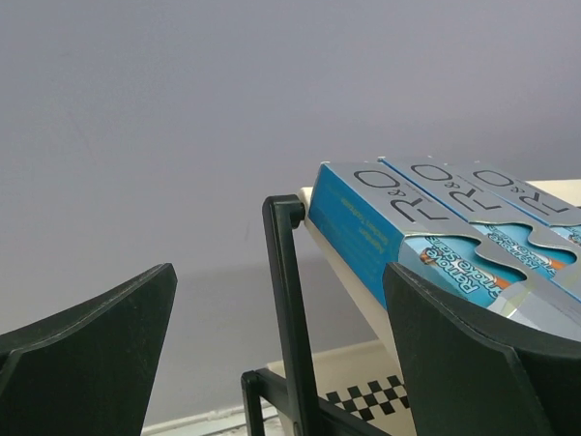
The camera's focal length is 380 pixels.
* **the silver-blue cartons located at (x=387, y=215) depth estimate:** 18.9 cm.
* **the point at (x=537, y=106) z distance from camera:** 48.3 cm.
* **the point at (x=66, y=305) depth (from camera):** 39.0 cm.
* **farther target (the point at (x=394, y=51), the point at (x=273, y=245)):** The point at (x=394, y=51).
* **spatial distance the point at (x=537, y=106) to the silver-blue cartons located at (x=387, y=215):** 42.3 cm.
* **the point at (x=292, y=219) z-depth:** 26.7 cm.
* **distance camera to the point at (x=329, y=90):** 37.0 cm.
